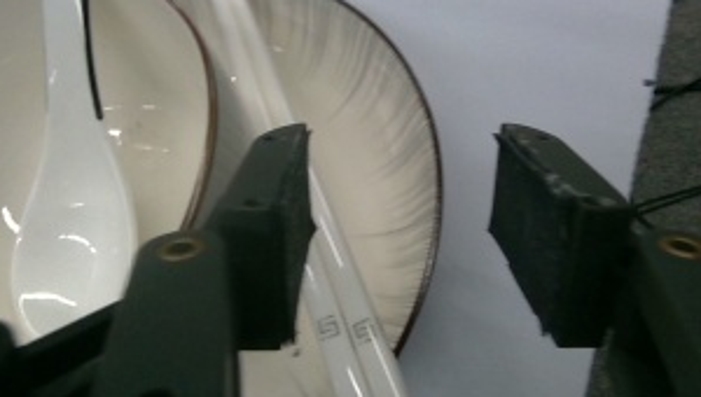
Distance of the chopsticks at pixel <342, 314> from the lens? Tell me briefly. 5.7 inches from the camera.
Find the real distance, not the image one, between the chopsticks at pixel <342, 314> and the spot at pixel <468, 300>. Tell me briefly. ~1.5 inches
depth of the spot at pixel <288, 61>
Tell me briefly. Maybe 7.4 inches.
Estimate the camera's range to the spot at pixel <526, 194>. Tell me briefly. Roughly 3.5 inches from the viewpoint.
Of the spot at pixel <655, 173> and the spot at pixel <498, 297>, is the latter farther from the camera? No
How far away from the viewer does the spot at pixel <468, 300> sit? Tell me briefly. Around 6.0 inches.
